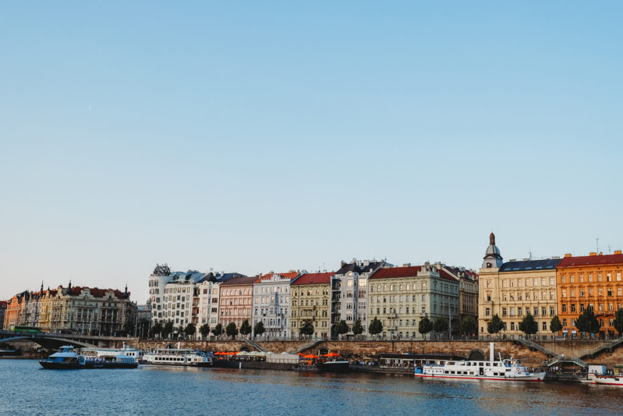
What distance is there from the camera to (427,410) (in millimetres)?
66125

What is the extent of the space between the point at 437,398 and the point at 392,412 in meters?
12.5

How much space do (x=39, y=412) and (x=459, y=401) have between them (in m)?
41.2

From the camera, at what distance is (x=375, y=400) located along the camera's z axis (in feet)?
241

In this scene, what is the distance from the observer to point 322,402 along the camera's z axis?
7244 cm

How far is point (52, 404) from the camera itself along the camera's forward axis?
69.6 m

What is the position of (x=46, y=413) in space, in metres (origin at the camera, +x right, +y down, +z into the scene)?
(-23.88, 18.48, 62.94)

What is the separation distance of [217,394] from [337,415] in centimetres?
2082

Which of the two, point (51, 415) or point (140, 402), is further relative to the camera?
point (140, 402)

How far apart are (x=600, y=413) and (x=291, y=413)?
27623mm

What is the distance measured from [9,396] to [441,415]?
4651 centimetres

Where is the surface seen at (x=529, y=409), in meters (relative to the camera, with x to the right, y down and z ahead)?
(20.42, 18.91, 65.56)

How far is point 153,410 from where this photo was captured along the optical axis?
217ft

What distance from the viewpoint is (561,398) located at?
73312 millimetres

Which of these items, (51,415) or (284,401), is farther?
(284,401)

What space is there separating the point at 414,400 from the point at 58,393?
40.1 metres

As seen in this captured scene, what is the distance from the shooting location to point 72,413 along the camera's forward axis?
63.4 metres

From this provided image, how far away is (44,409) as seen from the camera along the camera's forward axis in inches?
2569

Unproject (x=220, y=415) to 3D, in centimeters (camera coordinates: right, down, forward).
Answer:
(-823, 1872, 6319)

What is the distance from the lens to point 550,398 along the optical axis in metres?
74.1
